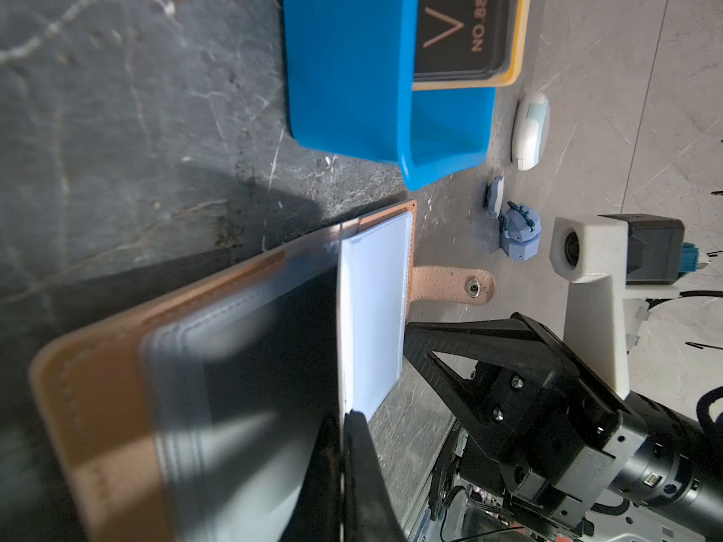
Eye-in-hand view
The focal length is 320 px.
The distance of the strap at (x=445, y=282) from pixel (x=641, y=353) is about 0.629 m.
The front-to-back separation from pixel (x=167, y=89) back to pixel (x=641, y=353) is 0.548 m.
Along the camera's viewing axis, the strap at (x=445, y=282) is 0.196 m out.
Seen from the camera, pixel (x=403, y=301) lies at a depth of 0.178 m.
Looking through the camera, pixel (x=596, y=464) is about 0.155 m away.
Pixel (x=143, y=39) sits 0.056 m from the camera.
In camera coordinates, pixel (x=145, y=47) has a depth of 0.057 m.
